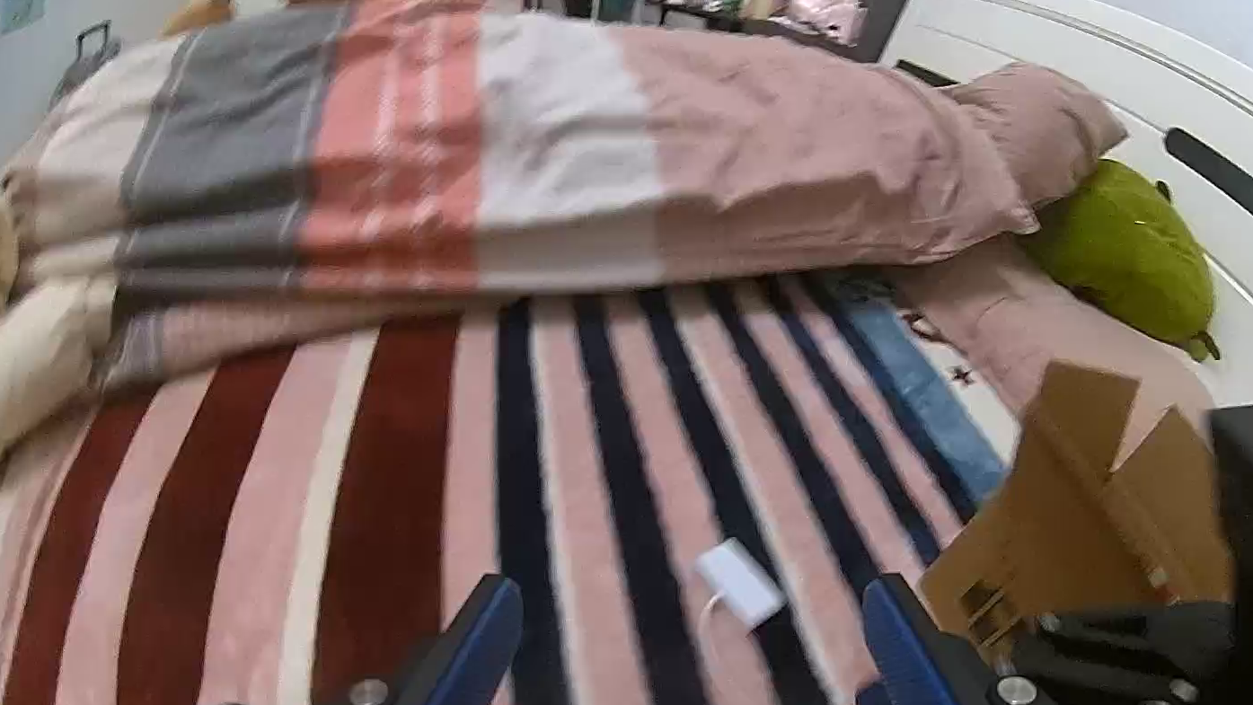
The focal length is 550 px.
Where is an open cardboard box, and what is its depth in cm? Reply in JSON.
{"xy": [1082, 518], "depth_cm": 19.8}
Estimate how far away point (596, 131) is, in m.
0.442
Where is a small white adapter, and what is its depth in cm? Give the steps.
Location: (738, 581)
Opposite edges: (710, 549), (767, 621)
Size in the image = √((767 - 710)² + (621 - 549)²) = 92 px
Real size ≈ 5.6 cm
Depth = focal length · real size / size in the image = 550 · 5.6 / 92 = 33.5 cm
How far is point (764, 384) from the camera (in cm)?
47.5
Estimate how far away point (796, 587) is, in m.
0.332
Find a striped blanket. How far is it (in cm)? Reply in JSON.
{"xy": [355, 509], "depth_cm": 29.6}
